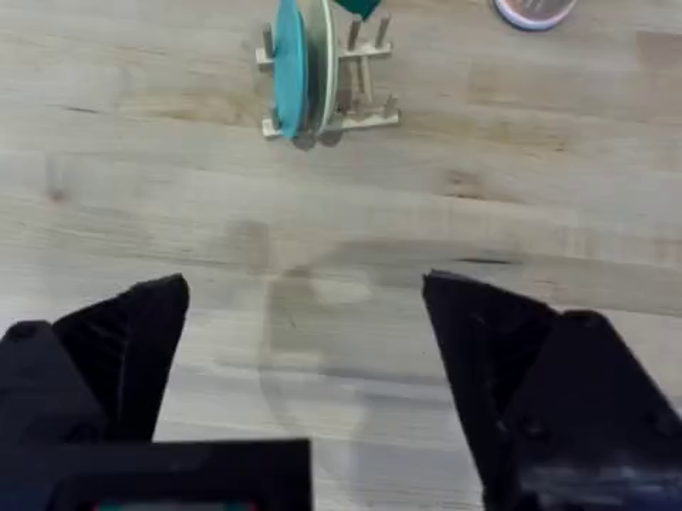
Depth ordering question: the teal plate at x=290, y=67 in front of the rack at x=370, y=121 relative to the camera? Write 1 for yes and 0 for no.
1

